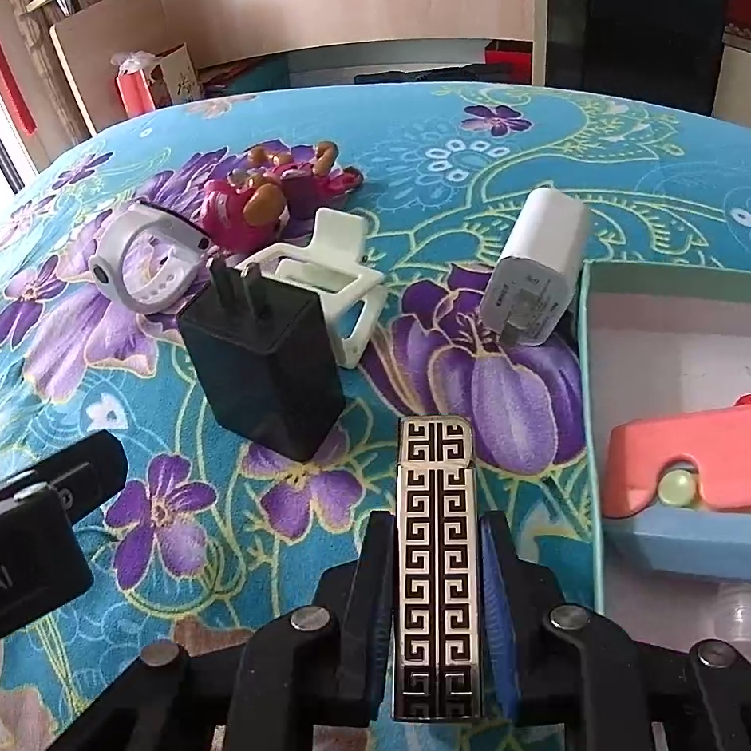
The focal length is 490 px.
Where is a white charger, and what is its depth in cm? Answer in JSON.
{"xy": [534, 274], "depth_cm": 15.1}
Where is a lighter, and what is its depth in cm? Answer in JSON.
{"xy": [434, 570], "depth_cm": 10.8}
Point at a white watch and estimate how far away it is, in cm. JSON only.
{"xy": [146, 258], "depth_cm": 22.9}
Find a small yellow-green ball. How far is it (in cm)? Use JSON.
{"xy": [672, 490], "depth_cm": 11.0}
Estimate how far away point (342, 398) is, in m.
0.17
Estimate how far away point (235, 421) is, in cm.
15.4
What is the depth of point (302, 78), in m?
1.43
